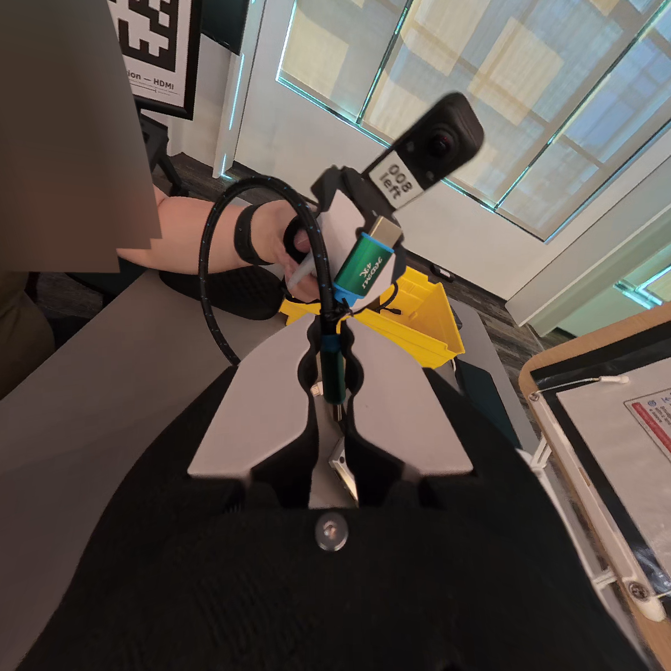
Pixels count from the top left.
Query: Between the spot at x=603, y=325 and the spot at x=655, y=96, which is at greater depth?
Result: the spot at x=603, y=325
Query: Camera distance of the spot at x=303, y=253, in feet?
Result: Roughly 0.7 feet from the viewpoint.
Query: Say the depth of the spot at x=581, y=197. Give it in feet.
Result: About 8.7 feet.
